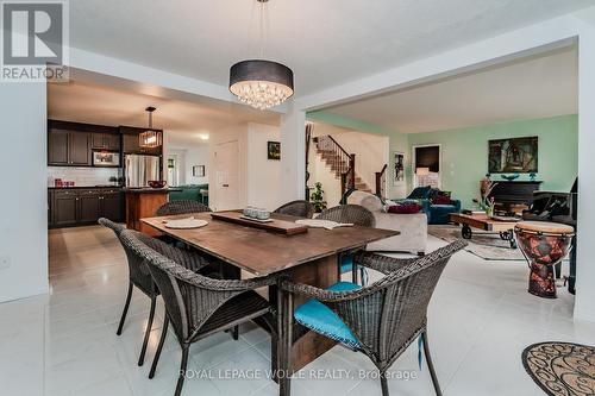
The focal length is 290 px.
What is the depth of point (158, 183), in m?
5.816
